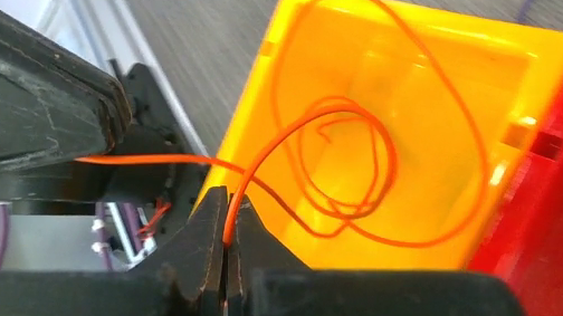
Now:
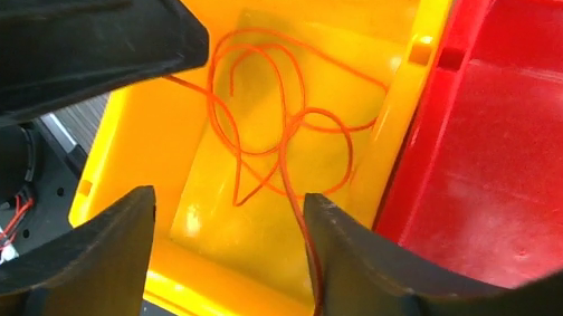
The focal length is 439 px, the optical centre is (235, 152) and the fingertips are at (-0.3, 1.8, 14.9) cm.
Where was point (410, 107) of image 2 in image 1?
[497, 191]
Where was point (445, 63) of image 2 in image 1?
[543, 149]
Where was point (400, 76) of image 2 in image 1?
[495, 152]
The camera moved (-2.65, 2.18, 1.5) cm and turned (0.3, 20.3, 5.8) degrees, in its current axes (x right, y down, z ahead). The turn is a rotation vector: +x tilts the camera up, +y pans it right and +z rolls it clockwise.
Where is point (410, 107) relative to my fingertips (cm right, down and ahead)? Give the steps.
Same point in image 1: (497, 191)
Lens distortion: small
Without the rotation = (497, 191) rotated by (-0.3, -20.3, -5.8) degrees = (319, 172)
Shift in x = 319 − 410 = -91 px
Pixels from centre = 319 − 235 = 84 px
Depth = (focal length × move right − pixels from centre × move ahead) / shift = (439 × (-2.65) − 84 × 1.5) / (-91) = (-1163.35 − 126) / (-91) = -1289.35 / (-91) = 14.2 cm
Right of the camera = (x − centre x) × depth / focal length = (410 − 235) × 14.2 / 439 = 5.7 cm
Down from the camera = (y − centre y) × depth / focal length = (107 − 152) × 14.2 / 439 = -1.5 cm
From the fingertips = (right, down, depth) − fingertips = (5.7, -1.5, 14.2) − (-0.3, 1.8, 14.9) = (6.0, -3.3, -0.7) cm
Between the fingers? no
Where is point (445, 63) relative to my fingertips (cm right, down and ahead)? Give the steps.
Same point in image 1: (543, 149)
Lens distortion: small
Without the rotation = (543, 149) rotated by (-0.3, -20.3, -5.8) degrees = (349, 132)
Shift in x = 349 − 445 = -96 px
Pixels from centre = 349 − 235 = 114 px
Depth = (focal length × move right − pixels from centre × move ahead) / shift = (439 × (-2.65) − 114 × 1.5) / (-96) = (-1163.35 − 171) / (-96) = -1334.35 / (-96) = 13.9 cm
Right of the camera = (x − centre x) × depth / focal length = (445 − 235) × 13.9 / 439 = 6.6 cm
Down from the camera = (y − centre y) × depth / focal length = (63 − 152) × 13.9 / 439 = -2.8 cm
From the fingertips = (right, down, depth) − fingertips = (6.6, -2.8, 13.9) − (-0.3, 1.8, 14.9) = (6.9, -4.6, -1.0) cm
Between the fingers? no
